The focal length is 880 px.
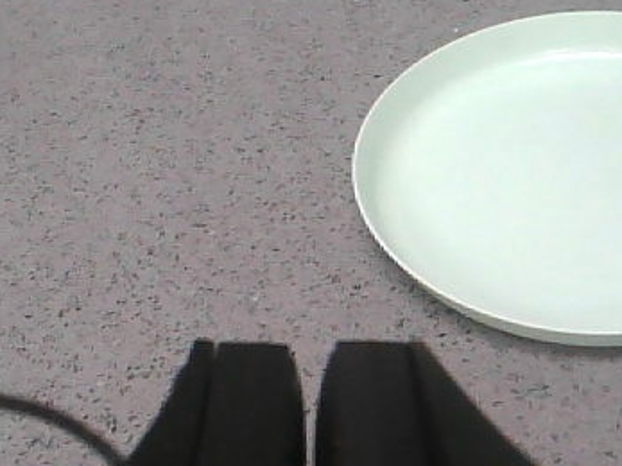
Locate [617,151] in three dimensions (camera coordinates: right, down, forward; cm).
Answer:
(12.7, -3.4, 36.5)

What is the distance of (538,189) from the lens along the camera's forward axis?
1.175ft

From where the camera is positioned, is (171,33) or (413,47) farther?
(171,33)

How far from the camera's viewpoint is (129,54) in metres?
0.49

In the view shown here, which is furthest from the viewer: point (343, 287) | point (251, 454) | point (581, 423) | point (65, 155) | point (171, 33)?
point (171, 33)

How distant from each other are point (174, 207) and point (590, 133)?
0.18m

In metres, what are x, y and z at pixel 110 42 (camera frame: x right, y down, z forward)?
(-0.115, -0.109, 0.500)

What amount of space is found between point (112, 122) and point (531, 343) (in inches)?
9.59

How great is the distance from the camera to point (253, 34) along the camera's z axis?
0.48m

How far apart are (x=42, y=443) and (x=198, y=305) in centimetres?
7.6

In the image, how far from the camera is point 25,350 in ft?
1.15

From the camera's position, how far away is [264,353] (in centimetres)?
11.1

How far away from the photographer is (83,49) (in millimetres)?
500

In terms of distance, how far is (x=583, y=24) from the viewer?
1.327ft

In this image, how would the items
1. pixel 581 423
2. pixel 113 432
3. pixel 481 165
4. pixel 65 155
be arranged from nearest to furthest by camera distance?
pixel 581 423
pixel 113 432
pixel 481 165
pixel 65 155

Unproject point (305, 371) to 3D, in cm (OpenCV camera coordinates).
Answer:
(-0.2, 5.0, 31.9)

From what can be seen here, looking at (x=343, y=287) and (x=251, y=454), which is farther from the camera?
(x=343, y=287)

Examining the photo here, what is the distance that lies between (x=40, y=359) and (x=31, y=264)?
0.05 metres

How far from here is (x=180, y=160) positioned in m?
0.41

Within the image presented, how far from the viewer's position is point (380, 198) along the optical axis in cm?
36.1

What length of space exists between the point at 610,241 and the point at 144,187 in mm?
205

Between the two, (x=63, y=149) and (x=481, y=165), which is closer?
(x=481, y=165)

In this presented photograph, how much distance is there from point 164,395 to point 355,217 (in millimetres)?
107
